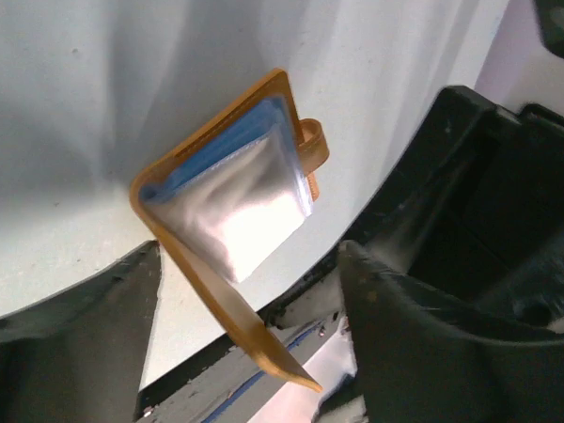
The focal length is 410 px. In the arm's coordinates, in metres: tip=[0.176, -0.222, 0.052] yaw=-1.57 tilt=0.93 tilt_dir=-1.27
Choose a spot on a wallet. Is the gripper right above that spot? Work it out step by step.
Wallet: pixel (229, 159)
Spot straight below the gripper: (194, 219)
Gap right in the image ≈ 0.018 m
Gap up in the image ≈ 0.021 m
Image right, in the arm's axes = (cos(yaw), sin(yaw)) = (cos(-1.57), sin(-1.57)) = (0.001, -1.000)
Image up, in the arm's axes = (-sin(yaw), cos(yaw)) = (1.000, 0.001)
Move = gap right * image right + gap up * image up = 0.018 * (0.001, -1.000) + 0.021 * (1.000, 0.001) = (0.021, -0.018) m
Target = tip + move = (0.176, -0.222) + (0.021, -0.018) = (0.197, -0.240) m
Length of the move = sqrt(0.021^2 + (-0.018)^2) = 0.028 m
Lined up (within 0.02 m)? 0.028 >= 0.02, so no
